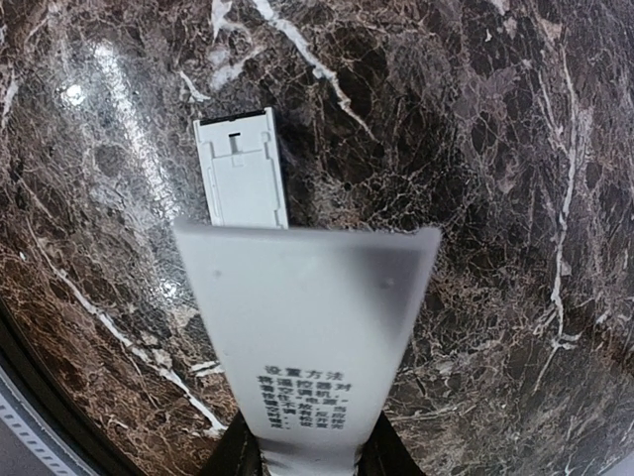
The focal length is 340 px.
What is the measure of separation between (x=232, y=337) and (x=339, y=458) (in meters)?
0.054

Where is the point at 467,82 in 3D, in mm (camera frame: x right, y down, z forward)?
(72, -71, 132)

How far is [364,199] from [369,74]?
0.055 m

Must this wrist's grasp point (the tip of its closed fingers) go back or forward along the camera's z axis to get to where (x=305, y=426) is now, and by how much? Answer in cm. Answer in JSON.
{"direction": "back", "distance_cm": 2.9}

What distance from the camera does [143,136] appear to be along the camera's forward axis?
0.134 metres

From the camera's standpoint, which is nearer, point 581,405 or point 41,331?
point 41,331

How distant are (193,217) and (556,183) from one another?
18.6cm

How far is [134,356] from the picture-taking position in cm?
17.1

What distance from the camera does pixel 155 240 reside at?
0.491 ft

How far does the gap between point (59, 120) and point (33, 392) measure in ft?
0.667

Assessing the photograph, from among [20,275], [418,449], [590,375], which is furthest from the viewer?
[590,375]

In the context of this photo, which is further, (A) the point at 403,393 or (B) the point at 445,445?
(B) the point at 445,445

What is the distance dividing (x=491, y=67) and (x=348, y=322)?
0.148 metres

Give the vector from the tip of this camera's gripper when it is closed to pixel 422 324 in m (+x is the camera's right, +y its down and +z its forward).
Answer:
(0.061, -0.006, 0.077)

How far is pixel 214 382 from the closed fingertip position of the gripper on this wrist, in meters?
0.104

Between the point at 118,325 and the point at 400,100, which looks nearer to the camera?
the point at 400,100

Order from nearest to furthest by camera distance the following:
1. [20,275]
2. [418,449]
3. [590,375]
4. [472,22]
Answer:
[418,449]
[472,22]
[20,275]
[590,375]

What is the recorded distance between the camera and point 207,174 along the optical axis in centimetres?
12.0

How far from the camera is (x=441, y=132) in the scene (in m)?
0.139

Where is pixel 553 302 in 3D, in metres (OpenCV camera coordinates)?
(0.154, 0.040, 0.172)

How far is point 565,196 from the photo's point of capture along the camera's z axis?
15.0cm

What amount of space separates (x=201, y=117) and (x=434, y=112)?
0.332 ft

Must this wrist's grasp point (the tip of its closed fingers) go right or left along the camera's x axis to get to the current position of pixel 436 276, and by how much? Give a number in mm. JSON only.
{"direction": "right", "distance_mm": 64}

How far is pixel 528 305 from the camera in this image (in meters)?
0.171

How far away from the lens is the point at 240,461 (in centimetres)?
6.5

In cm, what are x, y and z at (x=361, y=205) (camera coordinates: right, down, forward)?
(2.4, -1.5, 14.8)

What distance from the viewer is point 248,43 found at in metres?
0.124
